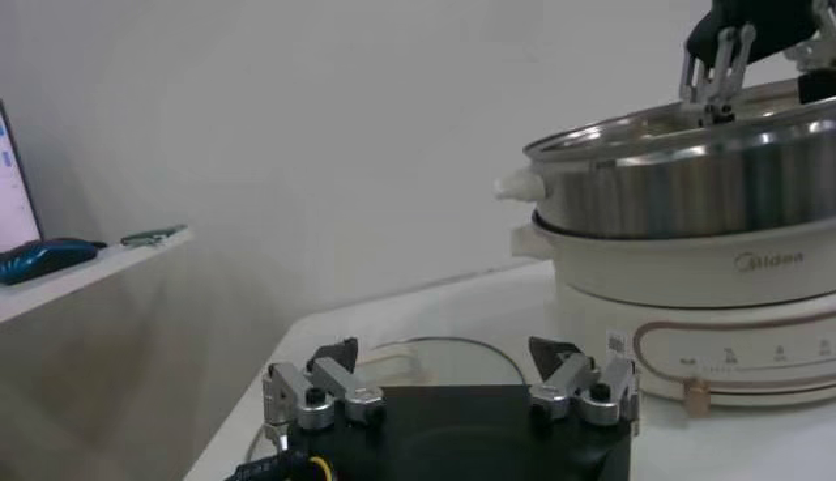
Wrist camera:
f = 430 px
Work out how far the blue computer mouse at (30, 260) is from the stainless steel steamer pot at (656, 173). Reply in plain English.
It comes to 65.6 cm.
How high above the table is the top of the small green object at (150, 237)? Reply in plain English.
Its top is 22.1 cm up.
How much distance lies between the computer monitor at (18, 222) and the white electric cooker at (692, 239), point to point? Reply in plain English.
Estimated: 92.9 cm.
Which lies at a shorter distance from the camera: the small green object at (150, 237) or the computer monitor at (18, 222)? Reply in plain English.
Should be the small green object.
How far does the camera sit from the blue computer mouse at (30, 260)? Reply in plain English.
The blue computer mouse at (30, 260) sits about 49.7 cm away.
